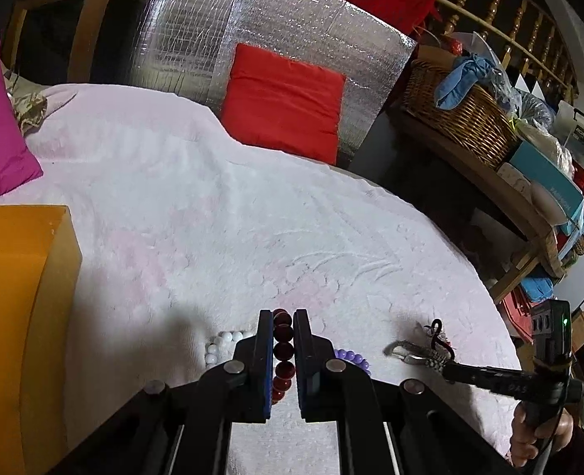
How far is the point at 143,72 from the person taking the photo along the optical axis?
0.665m

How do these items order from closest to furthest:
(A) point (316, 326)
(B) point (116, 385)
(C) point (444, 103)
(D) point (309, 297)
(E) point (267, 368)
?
(E) point (267, 368) < (B) point (116, 385) < (A) point (316, 326) < (D) point (309, 297) < (C) point (444, 103)

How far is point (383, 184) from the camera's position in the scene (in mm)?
1206

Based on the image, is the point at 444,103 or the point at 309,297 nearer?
the point at 309,297

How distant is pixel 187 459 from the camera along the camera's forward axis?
0.037m

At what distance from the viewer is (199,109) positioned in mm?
497

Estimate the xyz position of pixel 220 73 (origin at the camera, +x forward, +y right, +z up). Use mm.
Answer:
(752, -246, 592)

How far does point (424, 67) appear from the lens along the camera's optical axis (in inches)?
25.85

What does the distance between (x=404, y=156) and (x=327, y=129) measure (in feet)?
1.768

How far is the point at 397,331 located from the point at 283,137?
62.0 cm

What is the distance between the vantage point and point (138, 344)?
0.160 meters

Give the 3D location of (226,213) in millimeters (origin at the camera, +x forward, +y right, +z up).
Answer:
(327, -86, 32)

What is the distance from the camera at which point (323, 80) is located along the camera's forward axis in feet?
2.572

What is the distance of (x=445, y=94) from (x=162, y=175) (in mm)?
745

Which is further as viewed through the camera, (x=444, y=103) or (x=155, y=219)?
(x=444, y=103)

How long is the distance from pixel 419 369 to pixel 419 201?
992 mm

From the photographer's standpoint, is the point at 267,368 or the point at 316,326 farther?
the point at 316,326

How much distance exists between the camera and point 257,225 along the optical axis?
33.2cm

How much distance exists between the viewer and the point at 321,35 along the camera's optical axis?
706 millimetres

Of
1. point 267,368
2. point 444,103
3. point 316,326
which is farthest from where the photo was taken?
point 444,103

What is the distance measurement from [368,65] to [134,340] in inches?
42.17

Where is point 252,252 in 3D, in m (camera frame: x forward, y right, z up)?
(0.288, -0.045, -0.017)

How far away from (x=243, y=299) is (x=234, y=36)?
886mm
